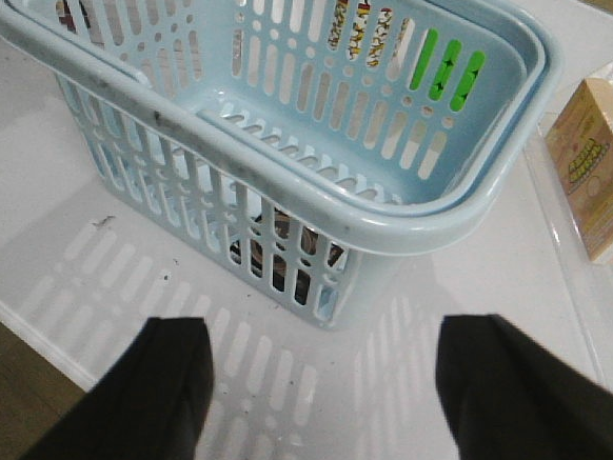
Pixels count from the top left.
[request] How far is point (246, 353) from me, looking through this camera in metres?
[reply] 0.38
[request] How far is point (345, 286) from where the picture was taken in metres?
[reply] 0.32
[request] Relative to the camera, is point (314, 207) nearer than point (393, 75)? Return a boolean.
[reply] True
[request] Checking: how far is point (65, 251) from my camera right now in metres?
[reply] 0.41
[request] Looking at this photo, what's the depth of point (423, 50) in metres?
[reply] 0.39
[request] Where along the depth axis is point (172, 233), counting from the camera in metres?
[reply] 0.42
